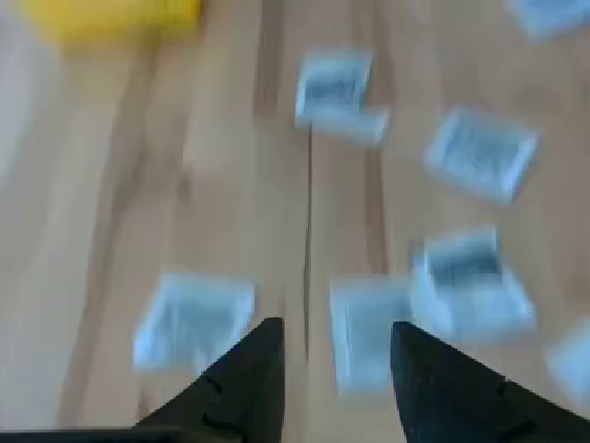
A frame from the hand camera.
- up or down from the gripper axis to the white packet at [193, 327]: down
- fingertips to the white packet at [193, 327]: 15.6 centimeters
